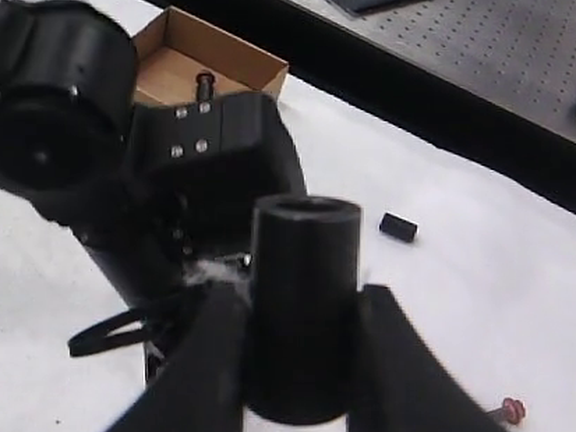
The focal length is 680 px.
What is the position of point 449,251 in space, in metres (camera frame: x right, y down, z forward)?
(0.156, 0.034, 0.662)

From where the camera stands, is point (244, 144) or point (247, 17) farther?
point (247, 17)

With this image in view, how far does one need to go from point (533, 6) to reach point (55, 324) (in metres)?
0.770

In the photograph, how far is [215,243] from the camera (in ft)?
1.116

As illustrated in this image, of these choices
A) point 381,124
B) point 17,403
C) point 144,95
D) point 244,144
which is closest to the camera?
point 244,144

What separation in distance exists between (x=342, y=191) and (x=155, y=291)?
36.1cm

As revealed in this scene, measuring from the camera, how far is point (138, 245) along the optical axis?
33.6 cm

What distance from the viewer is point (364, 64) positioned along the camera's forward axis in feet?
2.603

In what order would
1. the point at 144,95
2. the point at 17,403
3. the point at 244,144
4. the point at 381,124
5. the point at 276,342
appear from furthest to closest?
1. the point at 381,124
2. the point at 144,95
3. the point at 17,403
4. the point at 244,144
5. the point at 276,342

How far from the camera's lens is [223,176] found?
307 millimetres

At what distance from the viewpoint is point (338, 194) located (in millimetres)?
676

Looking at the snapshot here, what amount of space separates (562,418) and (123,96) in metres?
0.453

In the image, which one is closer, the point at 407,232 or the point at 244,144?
the point at 244,144

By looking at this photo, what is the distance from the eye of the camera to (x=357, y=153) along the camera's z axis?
72.5 cm

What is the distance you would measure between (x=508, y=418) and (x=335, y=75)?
1.449 ft

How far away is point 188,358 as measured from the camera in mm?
94

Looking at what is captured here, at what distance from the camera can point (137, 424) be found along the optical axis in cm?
7.8

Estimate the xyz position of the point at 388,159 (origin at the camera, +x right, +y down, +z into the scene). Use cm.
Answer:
(10.8, -6.1, 73.0)

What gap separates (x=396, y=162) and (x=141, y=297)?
438 mm

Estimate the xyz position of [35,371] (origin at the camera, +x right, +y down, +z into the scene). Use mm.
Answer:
(-173, 105, 488)

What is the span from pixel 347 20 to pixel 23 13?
1.818 ft

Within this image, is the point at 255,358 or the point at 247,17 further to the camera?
the point at 247,17

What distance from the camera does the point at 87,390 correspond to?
0.487m
